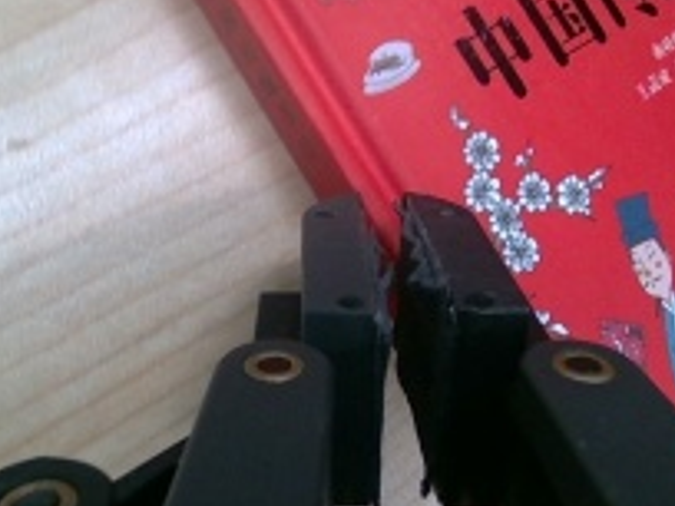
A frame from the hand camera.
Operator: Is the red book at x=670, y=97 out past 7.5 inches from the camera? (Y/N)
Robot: N
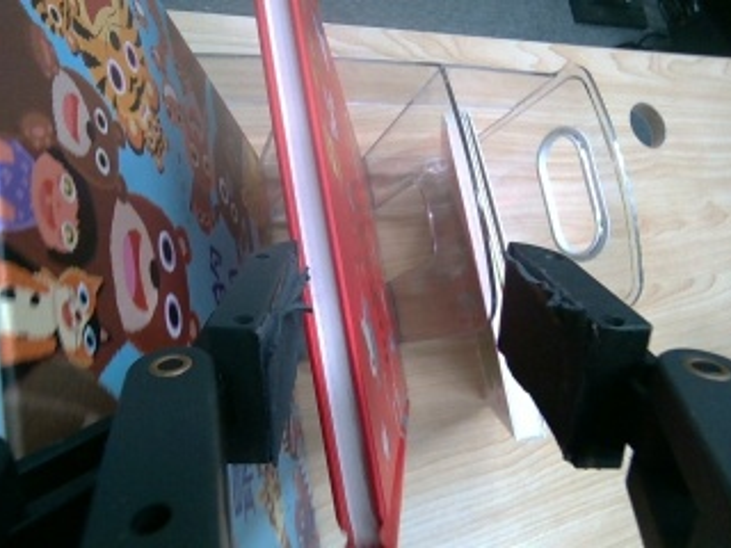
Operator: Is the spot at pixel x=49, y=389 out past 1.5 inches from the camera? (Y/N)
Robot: Y
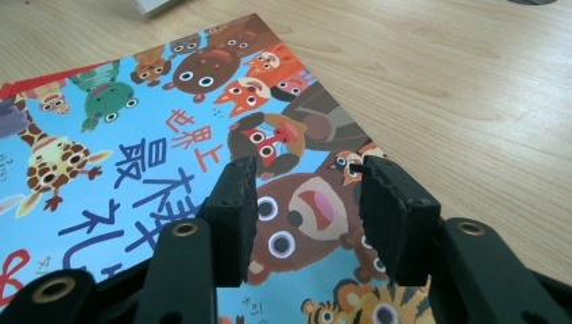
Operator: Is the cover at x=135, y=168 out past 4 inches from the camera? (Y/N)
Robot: Y
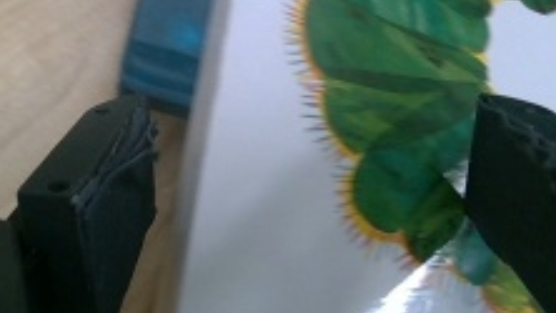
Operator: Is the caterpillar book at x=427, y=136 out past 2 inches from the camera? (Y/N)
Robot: Y
